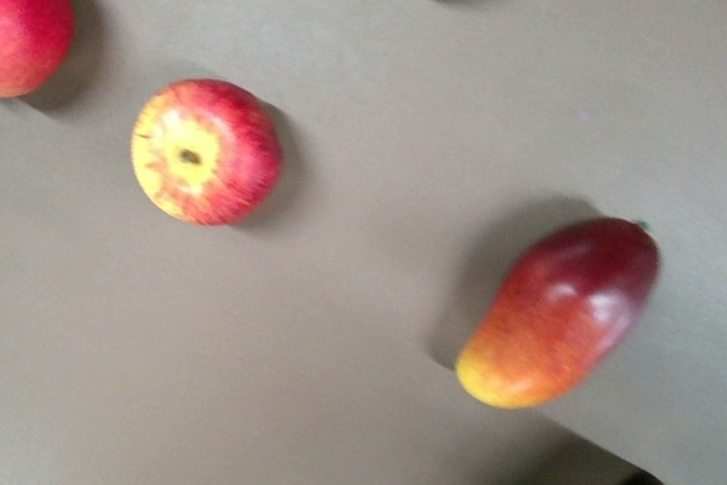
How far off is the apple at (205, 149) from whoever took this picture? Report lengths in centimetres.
Approximately 26.3 centimeters

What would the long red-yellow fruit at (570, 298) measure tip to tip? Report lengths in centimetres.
Approximately 11.5 centimeters

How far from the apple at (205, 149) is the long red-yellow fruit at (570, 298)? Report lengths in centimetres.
Approximately 19.0 centimeters

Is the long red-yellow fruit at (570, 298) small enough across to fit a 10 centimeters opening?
Yes

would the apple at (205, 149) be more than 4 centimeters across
Yes

